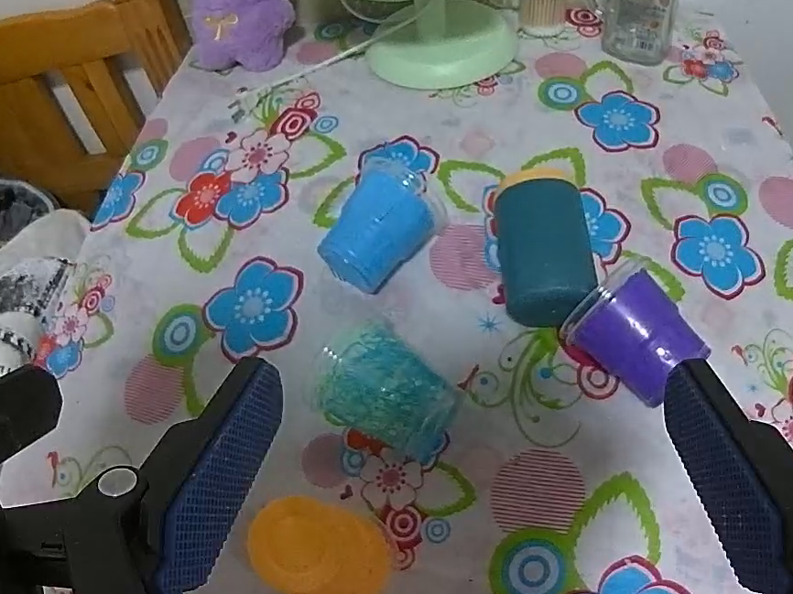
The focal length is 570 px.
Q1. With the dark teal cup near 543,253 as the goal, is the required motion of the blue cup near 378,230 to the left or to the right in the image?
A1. right

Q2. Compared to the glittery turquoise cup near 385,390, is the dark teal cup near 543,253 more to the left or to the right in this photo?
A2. right

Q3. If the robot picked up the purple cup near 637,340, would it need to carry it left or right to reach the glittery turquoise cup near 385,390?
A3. left

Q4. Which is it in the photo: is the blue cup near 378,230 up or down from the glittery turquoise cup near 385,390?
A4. up

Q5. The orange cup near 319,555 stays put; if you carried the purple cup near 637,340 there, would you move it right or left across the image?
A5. left

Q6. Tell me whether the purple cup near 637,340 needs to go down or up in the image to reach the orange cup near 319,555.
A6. down

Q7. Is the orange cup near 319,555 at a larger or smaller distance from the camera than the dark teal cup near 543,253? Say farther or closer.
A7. closer

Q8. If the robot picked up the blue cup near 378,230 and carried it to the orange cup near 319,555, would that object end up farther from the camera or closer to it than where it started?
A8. closer

